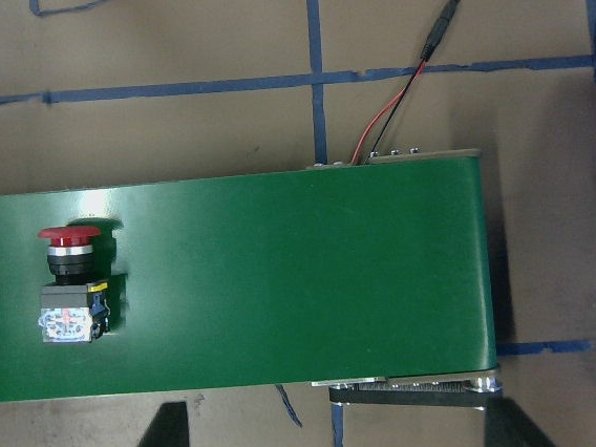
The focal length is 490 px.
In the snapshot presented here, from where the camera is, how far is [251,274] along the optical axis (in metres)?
0.350

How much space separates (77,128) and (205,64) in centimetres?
12.4

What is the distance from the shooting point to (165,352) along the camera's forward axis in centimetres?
34.9

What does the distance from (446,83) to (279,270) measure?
0.712 feet

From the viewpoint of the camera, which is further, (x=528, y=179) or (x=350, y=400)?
(x=528, y=179)

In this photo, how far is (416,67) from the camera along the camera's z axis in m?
0.418

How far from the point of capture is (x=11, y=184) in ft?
1.397

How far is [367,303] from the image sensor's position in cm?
34.6

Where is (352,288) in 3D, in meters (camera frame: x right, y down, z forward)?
(0.039, 0.046, 0.347)

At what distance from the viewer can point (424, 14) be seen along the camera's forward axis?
0.419 meters

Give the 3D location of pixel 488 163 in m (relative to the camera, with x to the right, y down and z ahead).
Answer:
(0.161, -0.051, 0.413)

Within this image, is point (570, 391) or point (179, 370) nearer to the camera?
point (179, 370)

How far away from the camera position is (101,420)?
1.372ft

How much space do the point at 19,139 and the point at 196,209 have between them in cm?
19.7

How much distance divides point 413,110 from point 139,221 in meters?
0.242

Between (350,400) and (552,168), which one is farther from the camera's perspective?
(552,168)

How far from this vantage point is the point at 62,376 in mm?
351

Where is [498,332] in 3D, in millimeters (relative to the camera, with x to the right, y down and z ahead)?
(169, 92, 409)

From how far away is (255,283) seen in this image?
1.148ft

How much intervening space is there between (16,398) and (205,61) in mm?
303

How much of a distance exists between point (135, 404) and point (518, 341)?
1.086 feet
